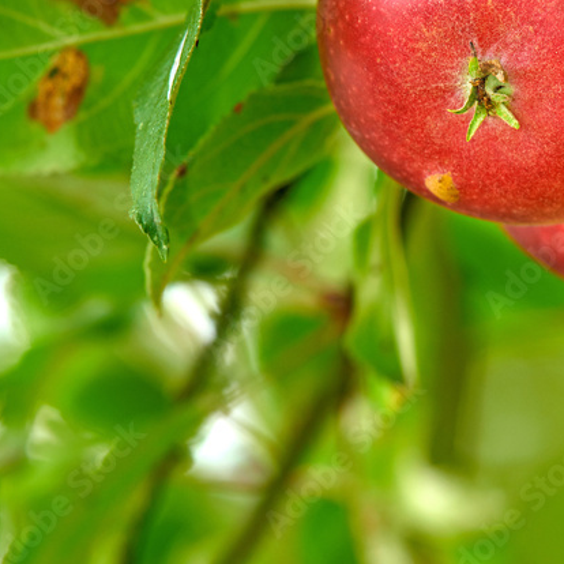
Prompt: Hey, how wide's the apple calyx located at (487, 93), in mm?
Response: Approximately 12 mm

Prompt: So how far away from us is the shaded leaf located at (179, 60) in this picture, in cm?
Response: Approximately 34.3 cm

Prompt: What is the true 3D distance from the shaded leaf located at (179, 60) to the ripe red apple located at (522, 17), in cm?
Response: Approximately 6.0 cm

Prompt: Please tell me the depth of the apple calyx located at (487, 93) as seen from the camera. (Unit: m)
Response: Approximately 0.347 m

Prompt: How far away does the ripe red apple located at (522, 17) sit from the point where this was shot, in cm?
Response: Approximately 34.7 cm

